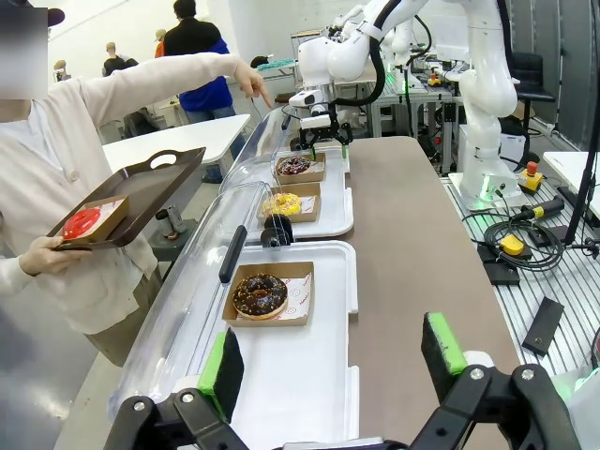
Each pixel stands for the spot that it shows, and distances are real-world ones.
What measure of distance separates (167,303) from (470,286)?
485 mm

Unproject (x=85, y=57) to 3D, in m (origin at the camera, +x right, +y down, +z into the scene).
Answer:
(-3.002, -2.424, 3.660)

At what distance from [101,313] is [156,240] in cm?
112.1

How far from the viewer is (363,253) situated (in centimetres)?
64.8

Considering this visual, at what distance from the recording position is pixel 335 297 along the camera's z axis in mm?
557

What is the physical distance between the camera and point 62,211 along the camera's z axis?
20.57 inches

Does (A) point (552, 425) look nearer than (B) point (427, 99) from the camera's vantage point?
Yes

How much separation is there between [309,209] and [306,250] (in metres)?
0.16

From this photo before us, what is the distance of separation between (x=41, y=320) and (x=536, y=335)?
265.0cm

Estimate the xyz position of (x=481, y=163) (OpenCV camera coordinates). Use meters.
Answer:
(0.550, -0.202, 0.915)

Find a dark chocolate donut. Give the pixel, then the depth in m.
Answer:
(260, 294), 0.557 m

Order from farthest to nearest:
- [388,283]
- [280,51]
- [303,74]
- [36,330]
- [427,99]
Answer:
[280,51]
[427,99]
[36,330]
[303,74]
[388,283]

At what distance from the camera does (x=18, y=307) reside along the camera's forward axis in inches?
76.43

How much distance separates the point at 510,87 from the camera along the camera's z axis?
0.74 m

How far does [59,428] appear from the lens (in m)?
1.17

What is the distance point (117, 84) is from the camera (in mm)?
634

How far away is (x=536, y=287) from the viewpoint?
66.4 centimetres

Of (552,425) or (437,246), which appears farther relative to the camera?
(437,246)
